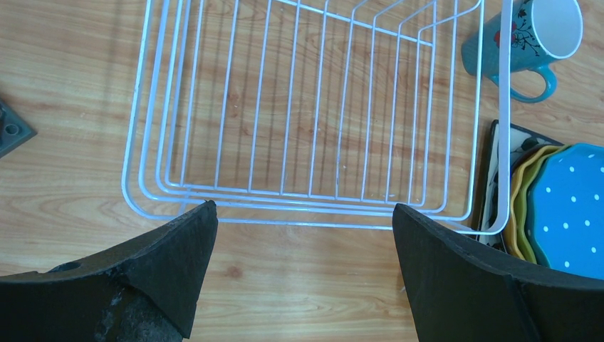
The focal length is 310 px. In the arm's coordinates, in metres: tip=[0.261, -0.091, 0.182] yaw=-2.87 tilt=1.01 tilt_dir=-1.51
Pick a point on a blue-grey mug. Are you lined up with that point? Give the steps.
Blue-grey mug: pixel (546, 19)
Spot straight below the gripper: (250, 204)
Error right in the picture ≈ 0.320 m
Error up in the picture ≈ 0.214 m
Picture right, in the arm's axes = (cos(yaw), sin(yaw)) = (cos(-2.87), sin(-2.87)) = (-0.963, -0.268)
Picture up, in the arm's axes = (-sin(yaw), cos(yaw)) = (0.268, -0.963)
Move = error right · picture right + error up · picture up = 0.320 · (-0.963, -0.268) + 0.214 · (0.268, -0.963) = (-0.251, -0.292) m
New position = tip + move = (0.261, -0.091) + (-0.251, -0.292) = (0.010, -0.383) m
Distance to move = √((-0.251)² + (-0.292)²) = 0.385 m
Lined up (within 0.02 m)? 0.385 ≥ 0.02, so no
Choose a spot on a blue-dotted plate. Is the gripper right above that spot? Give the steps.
Blue-dotted plate: pixel (565, 213)
Spot straight below the gripper: (250, 204)
Error right in the picture ≈ 0.372 m
Error up in the picture ≈ -0.008 m
Picture right, in the arm's axes = (cos(yaw), sin(yaw)) = (cos(-2.87), sin(-2.87)) = (-0.963, -0.268)
Picture up, in the arm's axes = (-sin(yaw), cos(yaw)) = (0.268, -0.963)
Move = error right · picture right + error up · picture up = 0.372 · (-0.963, -0.268) + (-0.008) · (0.268, -0.963) = (-0.360, -0.092) m
New position = tip + move = (0.261, -0.091) + (-0.360, -0.092) = (-0.099, -0.183) m
Distance to move = √((-0.360)² + (-0.092)²) = 0.372 m
Lined up (within 0.02 m)? 0.372 ≥ 0.02, so no
